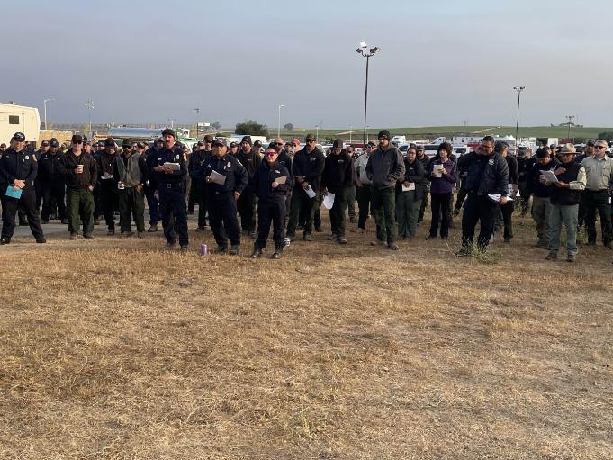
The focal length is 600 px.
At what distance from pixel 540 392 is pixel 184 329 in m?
3.15

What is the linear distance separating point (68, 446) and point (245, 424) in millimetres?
1062

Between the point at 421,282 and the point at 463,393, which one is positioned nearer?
the point at 463,393

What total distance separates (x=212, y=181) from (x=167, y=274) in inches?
80.2

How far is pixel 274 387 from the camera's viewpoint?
4.40m

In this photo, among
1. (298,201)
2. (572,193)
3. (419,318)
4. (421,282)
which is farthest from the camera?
(298,201)

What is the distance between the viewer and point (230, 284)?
7.57 metres

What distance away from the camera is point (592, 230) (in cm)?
1110

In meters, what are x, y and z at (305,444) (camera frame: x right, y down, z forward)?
(-0.01, 1.28, 3.58)

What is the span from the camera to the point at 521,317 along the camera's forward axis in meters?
6.44

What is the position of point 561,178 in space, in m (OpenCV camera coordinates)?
(3.96, -0.80, 9.53)

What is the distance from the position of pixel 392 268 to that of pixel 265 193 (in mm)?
2326

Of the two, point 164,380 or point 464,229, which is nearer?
point 164,380

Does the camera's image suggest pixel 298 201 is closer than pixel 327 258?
No

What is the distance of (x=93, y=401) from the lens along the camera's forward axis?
408cm

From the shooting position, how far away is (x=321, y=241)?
1132cm

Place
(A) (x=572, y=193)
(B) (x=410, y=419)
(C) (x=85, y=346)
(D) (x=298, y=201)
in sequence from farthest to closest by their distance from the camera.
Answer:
(D) (x=298, y=201), (A) (x=572, y=193), (C) (x=85, y=346), (B) (x=410, y=419)

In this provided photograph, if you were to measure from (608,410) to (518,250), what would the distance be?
22.1 feet

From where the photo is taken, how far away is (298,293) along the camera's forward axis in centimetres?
726

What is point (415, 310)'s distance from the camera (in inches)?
260

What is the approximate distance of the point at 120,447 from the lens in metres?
3.47

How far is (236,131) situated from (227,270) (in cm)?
7201

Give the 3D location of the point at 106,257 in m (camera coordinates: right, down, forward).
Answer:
(-3.08, 0.42, 9.18)
